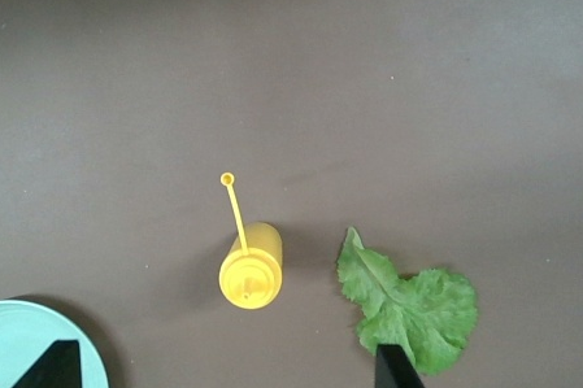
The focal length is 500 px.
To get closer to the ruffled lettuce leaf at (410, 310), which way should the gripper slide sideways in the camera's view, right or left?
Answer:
right
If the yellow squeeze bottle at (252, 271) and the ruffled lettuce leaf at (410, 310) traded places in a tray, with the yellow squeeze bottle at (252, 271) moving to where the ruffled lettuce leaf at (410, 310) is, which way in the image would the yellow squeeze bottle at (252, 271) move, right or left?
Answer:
right
